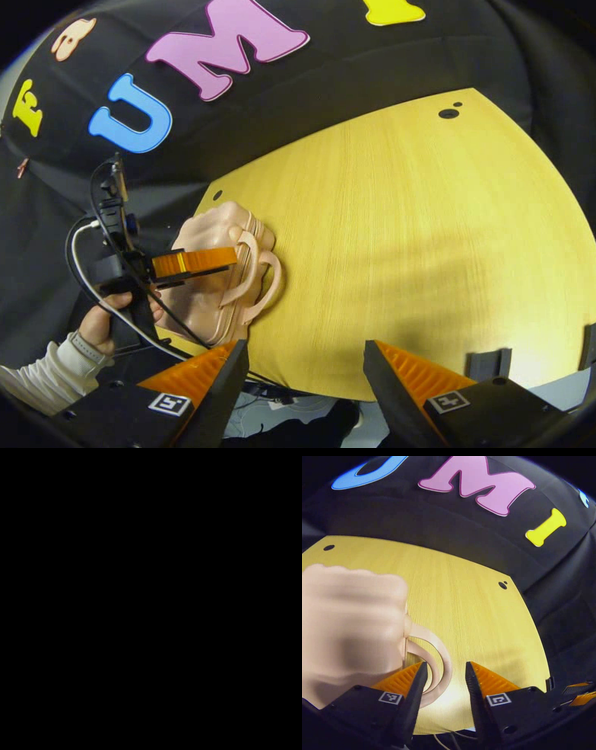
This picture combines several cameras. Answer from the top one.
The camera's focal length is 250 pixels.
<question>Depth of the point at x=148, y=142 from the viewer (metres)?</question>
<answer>Estimated at 0.688 m.</answer>
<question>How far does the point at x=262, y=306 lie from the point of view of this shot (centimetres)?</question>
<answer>Around 41.0 cm.</answer>
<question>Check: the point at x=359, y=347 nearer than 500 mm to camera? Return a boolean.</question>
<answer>True</answer>
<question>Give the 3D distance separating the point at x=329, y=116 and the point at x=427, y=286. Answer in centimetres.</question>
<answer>Somewhere around 59.0 cm.</answer>
